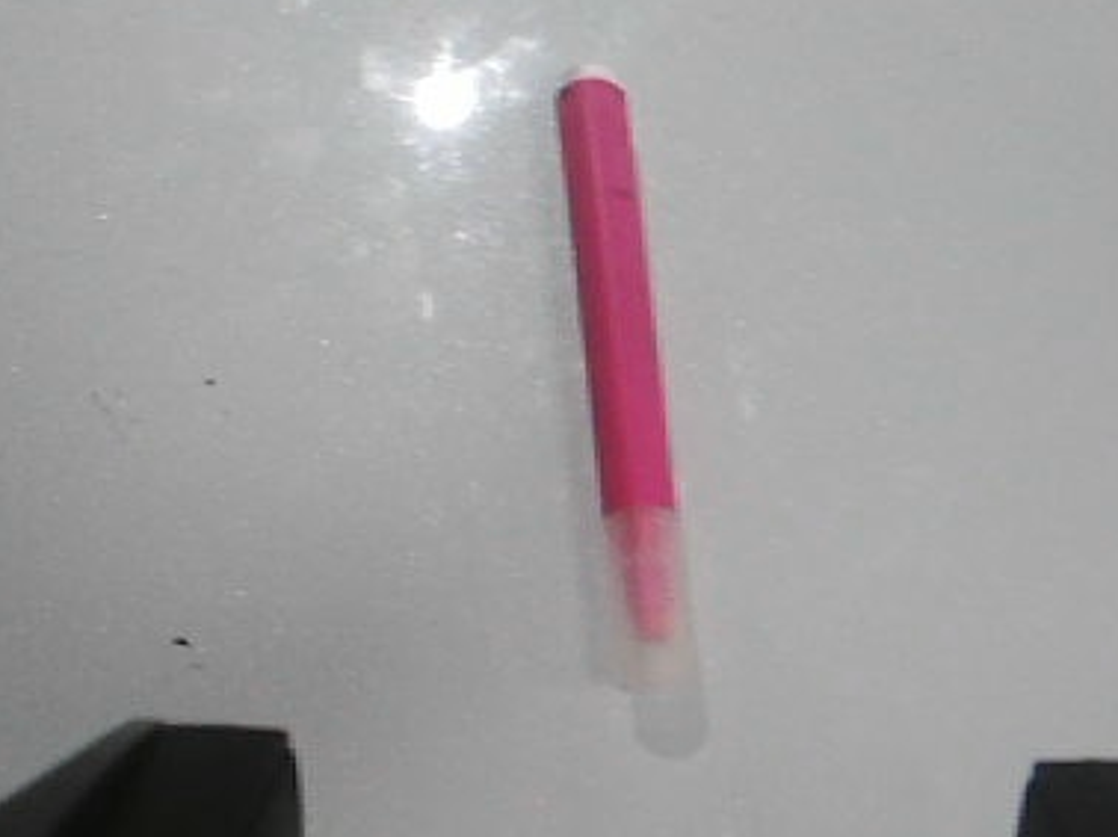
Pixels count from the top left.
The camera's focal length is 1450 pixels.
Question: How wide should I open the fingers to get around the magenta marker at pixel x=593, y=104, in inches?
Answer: It measures about 0.6 inches.

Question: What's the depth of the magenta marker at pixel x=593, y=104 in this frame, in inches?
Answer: Close to 12.0 inches.

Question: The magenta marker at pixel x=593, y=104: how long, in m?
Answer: It comes to about 0.130 meters.

